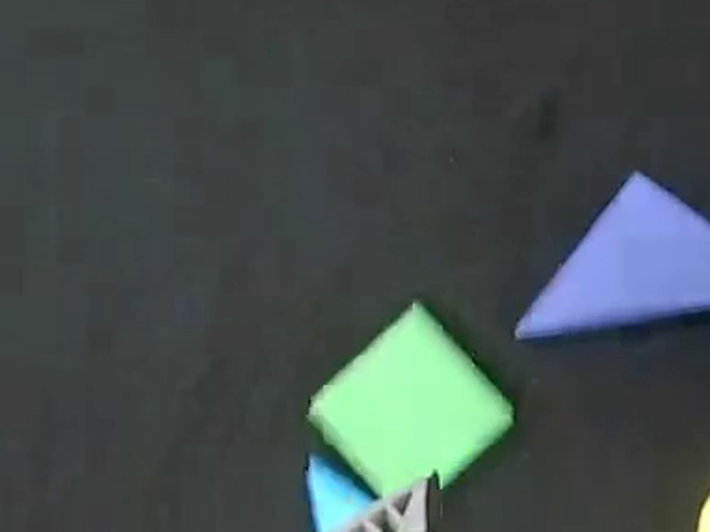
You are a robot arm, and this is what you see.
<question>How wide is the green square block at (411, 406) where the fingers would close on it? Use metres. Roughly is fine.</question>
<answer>0.04 m</answer>
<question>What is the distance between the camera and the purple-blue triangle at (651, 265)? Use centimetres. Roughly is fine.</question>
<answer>Approximately 20 cm.</answer>
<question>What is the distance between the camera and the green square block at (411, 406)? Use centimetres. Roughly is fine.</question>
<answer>Roughly 20 cm from the viewpoint.</answer>
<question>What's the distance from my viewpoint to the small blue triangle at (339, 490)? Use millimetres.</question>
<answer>Close to 201 mm.</answer>
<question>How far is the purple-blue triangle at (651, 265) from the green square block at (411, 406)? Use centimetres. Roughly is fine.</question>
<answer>About 7 cm, straight-line.</answer>
